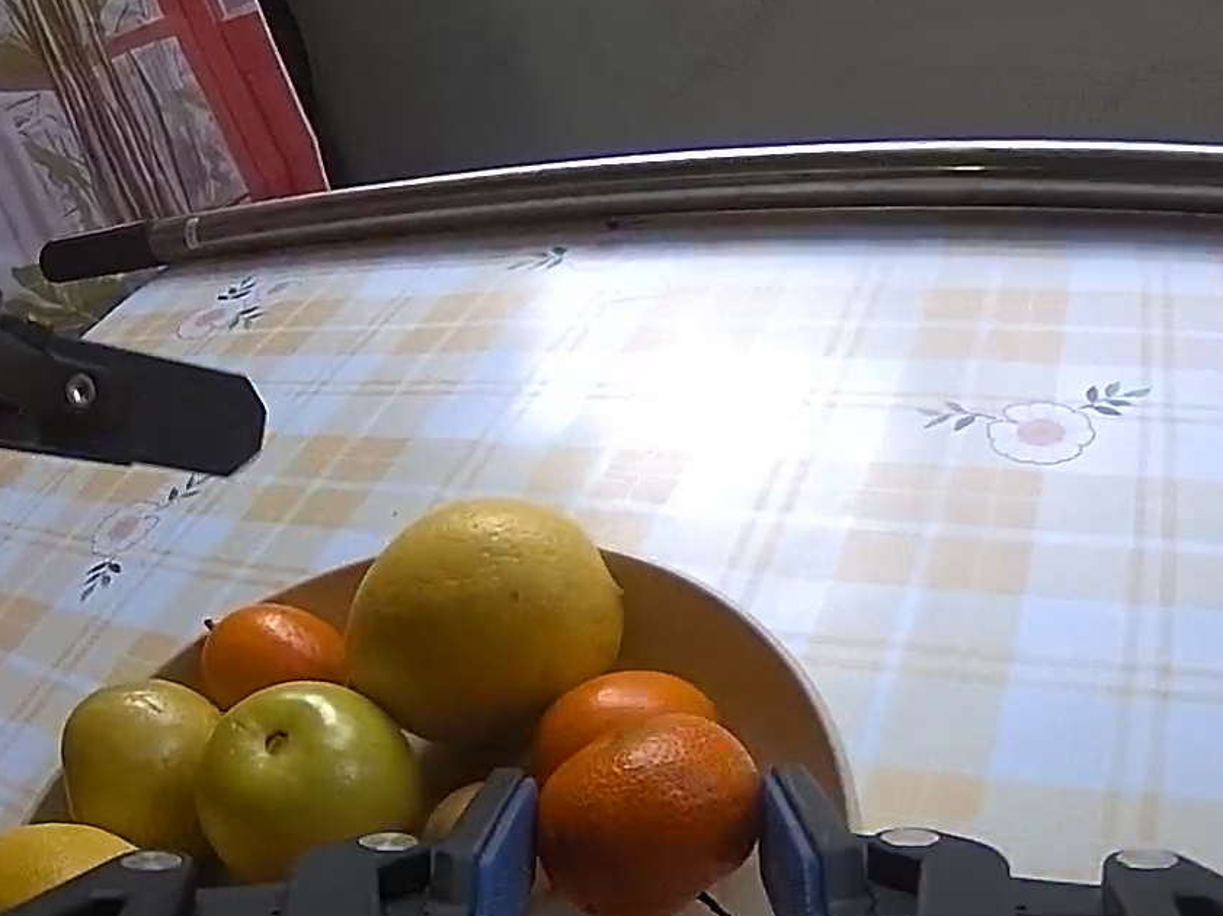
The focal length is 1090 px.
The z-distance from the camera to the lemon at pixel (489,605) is 200 millimetres.
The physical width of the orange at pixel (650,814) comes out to 29 millimetres.
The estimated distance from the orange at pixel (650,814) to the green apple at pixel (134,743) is 119 millimetres.
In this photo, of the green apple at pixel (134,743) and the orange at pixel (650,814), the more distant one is the green apple.
